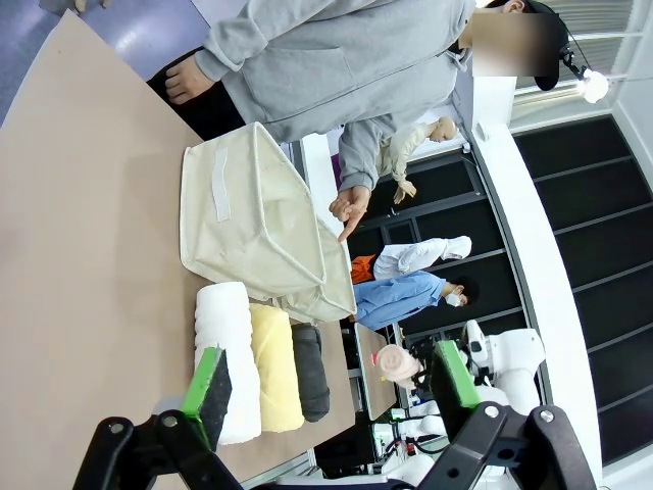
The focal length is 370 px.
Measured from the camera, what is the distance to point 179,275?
1.608ft

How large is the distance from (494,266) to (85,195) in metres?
3.912

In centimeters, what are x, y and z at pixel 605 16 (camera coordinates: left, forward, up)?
(-257.3, 217.0, 215.0)

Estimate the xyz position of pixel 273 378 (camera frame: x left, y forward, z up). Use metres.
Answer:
(0.085, 0.578, -0.208)

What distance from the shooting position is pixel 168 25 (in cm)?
176.4

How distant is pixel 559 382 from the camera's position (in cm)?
300.8

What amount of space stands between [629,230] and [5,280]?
4579 mm

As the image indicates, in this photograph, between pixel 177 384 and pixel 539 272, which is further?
pixel 539 272

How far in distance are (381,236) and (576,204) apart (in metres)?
2.264

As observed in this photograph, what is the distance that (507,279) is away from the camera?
3.589 metres

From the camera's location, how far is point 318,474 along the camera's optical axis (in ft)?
3.425

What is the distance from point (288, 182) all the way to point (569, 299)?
3.579m

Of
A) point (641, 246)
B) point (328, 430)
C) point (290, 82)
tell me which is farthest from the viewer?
point (641, 246)

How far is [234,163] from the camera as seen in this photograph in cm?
52.9

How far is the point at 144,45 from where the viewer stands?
4.989 ft

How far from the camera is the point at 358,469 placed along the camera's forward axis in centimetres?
176.2

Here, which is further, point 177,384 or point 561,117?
point 561,117

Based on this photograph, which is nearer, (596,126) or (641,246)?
(641,246)

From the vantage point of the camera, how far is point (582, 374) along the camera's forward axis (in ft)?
9.634

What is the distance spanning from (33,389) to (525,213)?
4.096 metres

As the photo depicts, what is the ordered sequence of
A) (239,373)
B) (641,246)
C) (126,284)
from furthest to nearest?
(641,246) > (239,373) > (126,284)

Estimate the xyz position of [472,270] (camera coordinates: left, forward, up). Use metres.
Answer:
(-1.569, 3.739, -0.206)

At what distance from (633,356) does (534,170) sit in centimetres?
232.7
